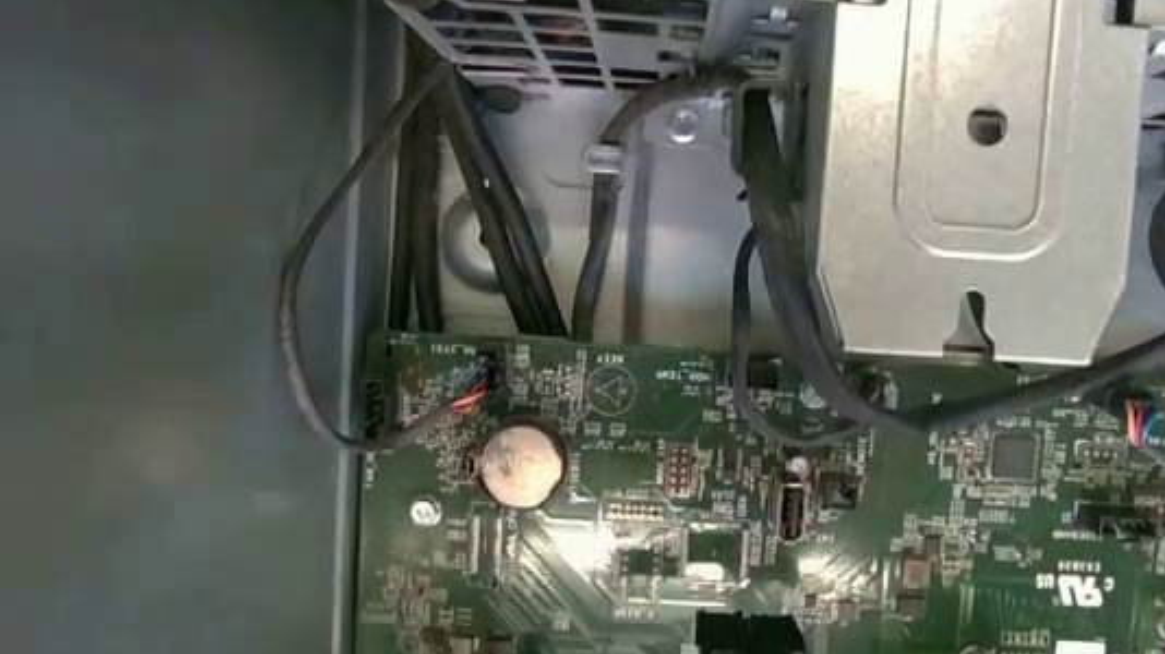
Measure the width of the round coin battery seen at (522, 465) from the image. 2.3cm
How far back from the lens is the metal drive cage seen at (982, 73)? 13.0cm
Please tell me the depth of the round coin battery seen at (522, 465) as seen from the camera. 20.9cm
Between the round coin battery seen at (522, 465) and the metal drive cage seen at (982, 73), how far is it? 13.7cm
